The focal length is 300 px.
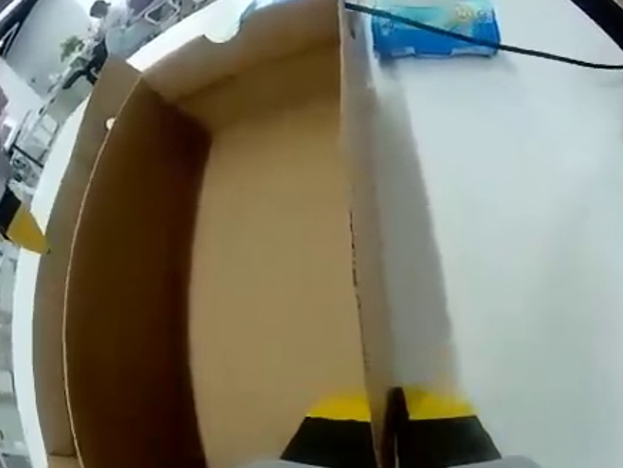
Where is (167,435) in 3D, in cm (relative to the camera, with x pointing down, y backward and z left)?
(12.7, -15.1, 10.6)

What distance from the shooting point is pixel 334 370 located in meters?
0.14

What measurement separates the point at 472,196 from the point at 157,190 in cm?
20.9

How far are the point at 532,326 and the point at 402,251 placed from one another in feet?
0.26

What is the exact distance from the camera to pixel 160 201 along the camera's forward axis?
20.1 centimetres

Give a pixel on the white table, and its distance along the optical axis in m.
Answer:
(553, 266), 0.119 m

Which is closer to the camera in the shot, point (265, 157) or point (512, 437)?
point (512, 437)

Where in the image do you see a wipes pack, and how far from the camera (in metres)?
(435, 9), 0.158 metres

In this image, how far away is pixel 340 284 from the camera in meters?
0.16

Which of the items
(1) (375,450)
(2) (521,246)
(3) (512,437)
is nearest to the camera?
(1) (375,450)

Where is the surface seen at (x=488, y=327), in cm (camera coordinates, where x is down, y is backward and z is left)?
(4.6, -12.4, -8.5)

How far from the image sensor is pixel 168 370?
0.18 m

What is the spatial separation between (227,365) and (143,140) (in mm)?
163

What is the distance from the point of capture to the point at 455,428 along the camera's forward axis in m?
0.06

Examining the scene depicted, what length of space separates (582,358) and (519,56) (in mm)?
236

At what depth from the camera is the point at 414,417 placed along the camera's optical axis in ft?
0.24

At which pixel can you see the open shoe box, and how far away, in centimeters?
(268, 266), 18.1 centimeters

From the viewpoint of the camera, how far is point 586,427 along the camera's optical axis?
8.0 cm

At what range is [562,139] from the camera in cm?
14.0

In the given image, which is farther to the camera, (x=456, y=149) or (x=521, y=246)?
(x=456, y=149)
